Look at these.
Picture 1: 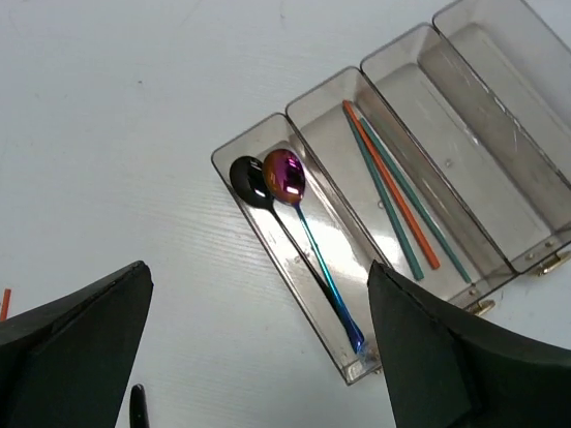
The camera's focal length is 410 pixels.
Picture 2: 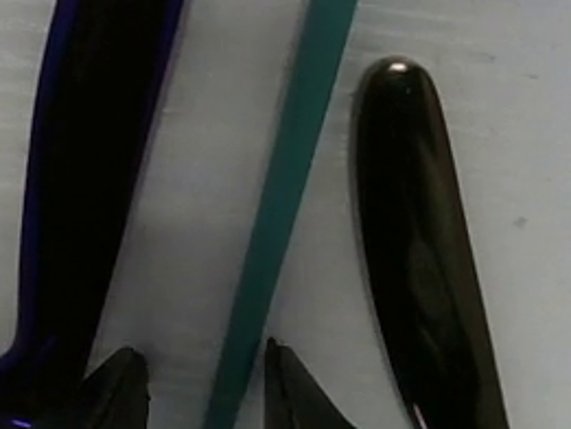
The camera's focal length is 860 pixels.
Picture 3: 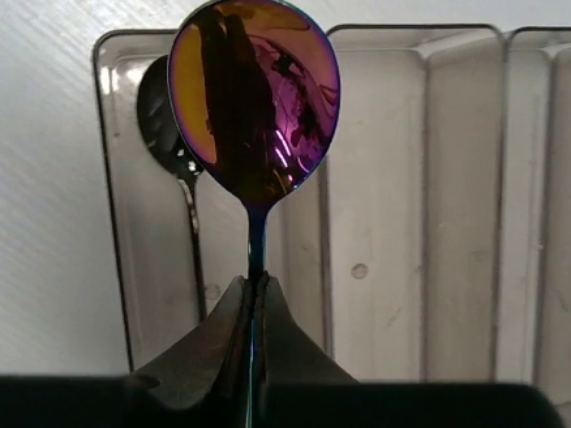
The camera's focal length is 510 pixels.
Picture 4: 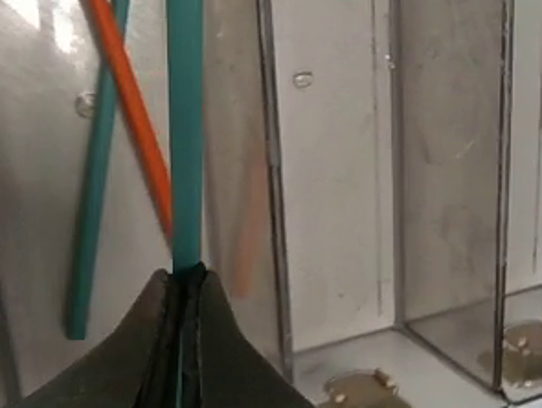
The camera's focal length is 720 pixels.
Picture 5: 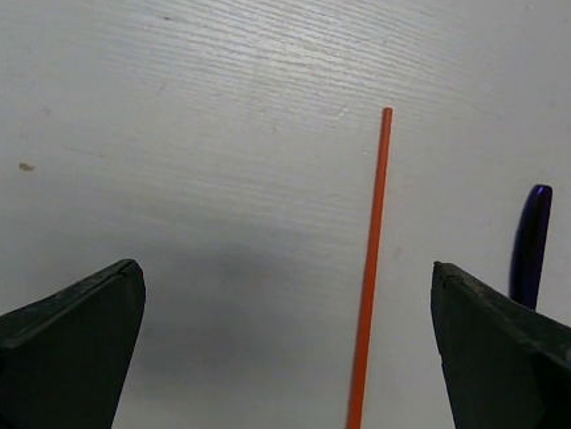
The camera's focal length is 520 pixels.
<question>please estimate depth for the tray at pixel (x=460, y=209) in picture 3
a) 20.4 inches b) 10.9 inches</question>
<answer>b) 10.9 inches</answer>
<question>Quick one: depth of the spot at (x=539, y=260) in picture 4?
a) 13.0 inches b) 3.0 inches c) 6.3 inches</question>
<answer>a) 13.0 inches</answer>
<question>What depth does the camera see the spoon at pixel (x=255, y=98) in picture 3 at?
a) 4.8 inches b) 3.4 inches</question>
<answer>a) 4.8 inches</answer>
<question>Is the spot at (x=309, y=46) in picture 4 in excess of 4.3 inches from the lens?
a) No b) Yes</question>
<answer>b) Yes</answer>
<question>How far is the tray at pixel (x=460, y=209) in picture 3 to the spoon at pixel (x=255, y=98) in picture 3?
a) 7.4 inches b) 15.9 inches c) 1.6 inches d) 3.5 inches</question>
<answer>a) 7.4 inches</answer>
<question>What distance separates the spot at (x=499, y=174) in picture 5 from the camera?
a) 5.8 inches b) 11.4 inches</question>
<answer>b) 11.4 inches</answer>
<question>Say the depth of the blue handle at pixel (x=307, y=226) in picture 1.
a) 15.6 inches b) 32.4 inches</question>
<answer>a) 15.6 inches</answer>
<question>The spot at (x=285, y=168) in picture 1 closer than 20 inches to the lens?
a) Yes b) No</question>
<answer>a) Yes</answer>
